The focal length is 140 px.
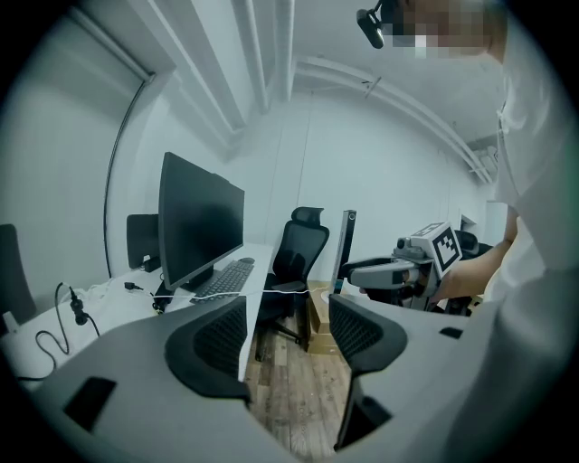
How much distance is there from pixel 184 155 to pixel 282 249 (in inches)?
43.36

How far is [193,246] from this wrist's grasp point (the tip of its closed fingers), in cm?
37.1

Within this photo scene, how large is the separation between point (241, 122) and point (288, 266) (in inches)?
60.93

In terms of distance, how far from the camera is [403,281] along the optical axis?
0.508 feet

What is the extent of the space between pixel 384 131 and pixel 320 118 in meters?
0.948

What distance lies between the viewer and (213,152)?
101.4cm

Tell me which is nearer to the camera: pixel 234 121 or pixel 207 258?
pixel 207 258

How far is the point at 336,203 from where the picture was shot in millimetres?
1517

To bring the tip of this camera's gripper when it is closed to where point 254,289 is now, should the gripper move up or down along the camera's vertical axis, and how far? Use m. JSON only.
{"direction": "down", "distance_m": 0.201}

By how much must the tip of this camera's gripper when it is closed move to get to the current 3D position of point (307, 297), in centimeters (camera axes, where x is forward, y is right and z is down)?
(89.7, 11.9, 47.0)

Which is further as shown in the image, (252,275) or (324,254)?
(324,254)

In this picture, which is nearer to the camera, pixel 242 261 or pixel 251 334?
pixel 251 334

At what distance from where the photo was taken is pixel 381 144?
145.5 centimetres

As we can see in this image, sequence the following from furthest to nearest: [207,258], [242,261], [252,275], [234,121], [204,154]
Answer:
[234,121] → [204,154] → [242,261] → [252,275] → [207,258]

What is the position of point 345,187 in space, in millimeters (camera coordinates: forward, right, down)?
(1501, 635, -515)

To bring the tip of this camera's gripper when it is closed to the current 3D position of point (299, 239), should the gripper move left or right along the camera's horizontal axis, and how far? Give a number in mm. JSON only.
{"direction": "right", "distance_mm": 71}

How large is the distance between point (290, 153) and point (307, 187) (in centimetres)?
44.1

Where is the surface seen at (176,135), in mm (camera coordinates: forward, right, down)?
(568, -677, -574)

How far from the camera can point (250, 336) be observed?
31.4 centimetres

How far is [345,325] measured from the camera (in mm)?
67

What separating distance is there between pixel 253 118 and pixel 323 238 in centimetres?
159.6

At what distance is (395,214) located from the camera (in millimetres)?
1579

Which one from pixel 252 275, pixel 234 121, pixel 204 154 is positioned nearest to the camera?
pixel 252 275

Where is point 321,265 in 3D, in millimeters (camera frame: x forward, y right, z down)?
(1595, 369, 409)

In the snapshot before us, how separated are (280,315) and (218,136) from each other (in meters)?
1.566

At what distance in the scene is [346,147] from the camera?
1447mm

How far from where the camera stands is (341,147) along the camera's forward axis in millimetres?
1445
